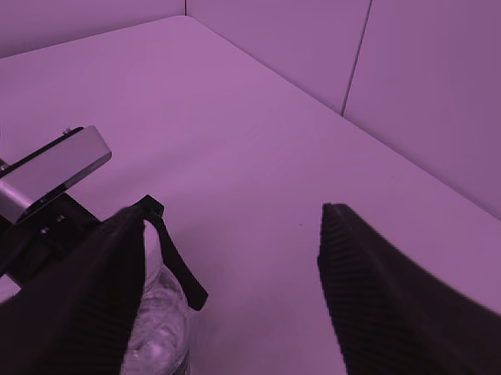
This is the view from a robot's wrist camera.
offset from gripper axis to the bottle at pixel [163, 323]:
38 millimetres to the left, then 109 millimetres down
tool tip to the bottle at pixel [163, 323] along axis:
75 millimetres
